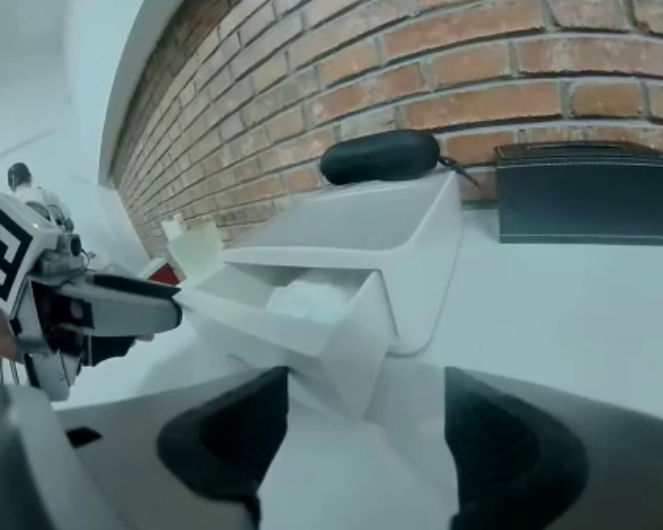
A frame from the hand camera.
in the picture how much farther away the spot at pixel (271, 54) is than the spot at pixel (376, 244)
(Unit: inches)
9.9

So is the spot at pixel (473, 156) further from the camera than 22 inches, would you say? Yes or no?
no

Is the spot at pixel (336, 228) farther from the camera than the spot at pixel (514, 189), or is it the other way around?
spot at pixel (514, 189)

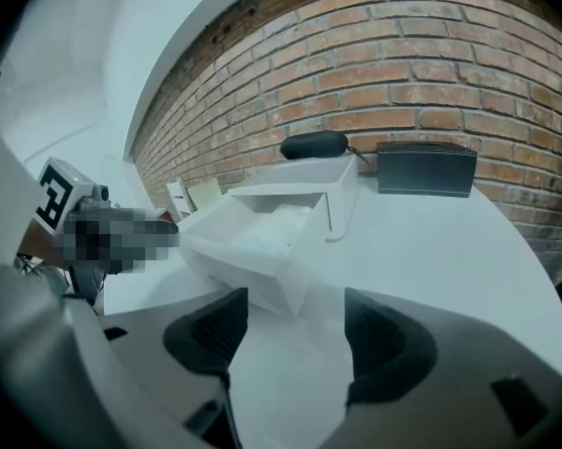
So is the spot at pixel (161, 164) further from the camera than 24 inches, would you say? Yes or no?
yes

Is the spot at pixel (253, 344) farther from the camera than the spot at pixel (252, 80), or is it the other way around?
spot at pixel (252, 80)

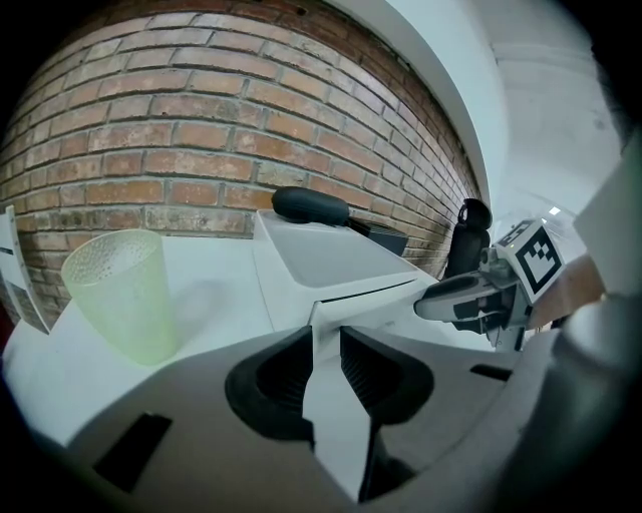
So is the spot at pixel (312, 248) further from the camera than 3 inches, would you say? Yes or no?
yes

Is the spot at pixel (194, 313) farther from the camera than the spot at pixel (417, 193), or is it the other way around?
spot at pixel (417, 193)

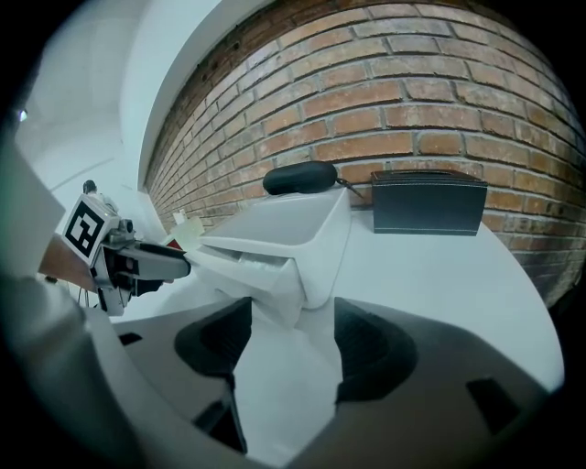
So is the spot at pixel (313, 105) further from the camera than 20 inches, would you say? Yes or no?
no

Is the spot at pixel (365, 240) farther from the camera than the spot at pixel (412, 304), or is it the other way around?
spot at pixel (365, 240)

